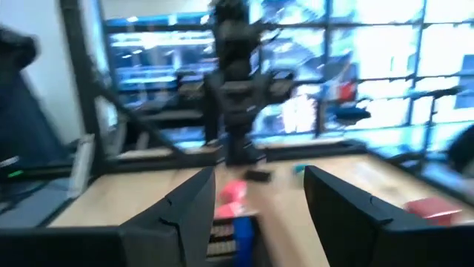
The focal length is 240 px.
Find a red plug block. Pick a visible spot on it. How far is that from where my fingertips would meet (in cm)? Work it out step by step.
Where the fingertips would meet: at (265, 174), depth ≈ 10.9 cm
Red plug block: at (232, 193), depth ≈ 44.1 cm
Forward = object depth - fingertip depth = 44.1 - 10.9 = 33.2 cm
Right of the fingertips ≈ -2.7 cm
Down from the fingertips ≈ 9.2 cm
Distance = √(forward² + right² + down²) = √(33.2² + (-2.7)² + 9.2²) = 34.6 cm
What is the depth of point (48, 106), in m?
2.847
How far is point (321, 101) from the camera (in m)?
2.444
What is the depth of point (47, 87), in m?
2.796
